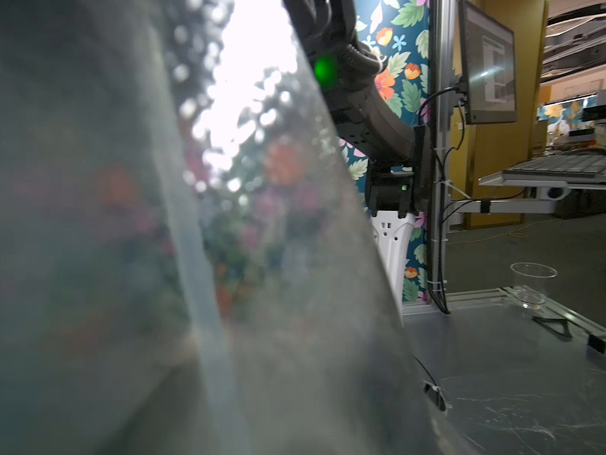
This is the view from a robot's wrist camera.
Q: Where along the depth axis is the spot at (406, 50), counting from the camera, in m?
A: 0.654 metres
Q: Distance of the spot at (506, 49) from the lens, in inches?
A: 25.4 inches
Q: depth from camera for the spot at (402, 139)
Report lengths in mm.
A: 365 millimetres
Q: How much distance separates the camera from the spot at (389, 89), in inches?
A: 26.7 inches
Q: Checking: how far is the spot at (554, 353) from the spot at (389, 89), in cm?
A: 69.8 centimetres
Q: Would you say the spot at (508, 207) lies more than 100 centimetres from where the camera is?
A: No
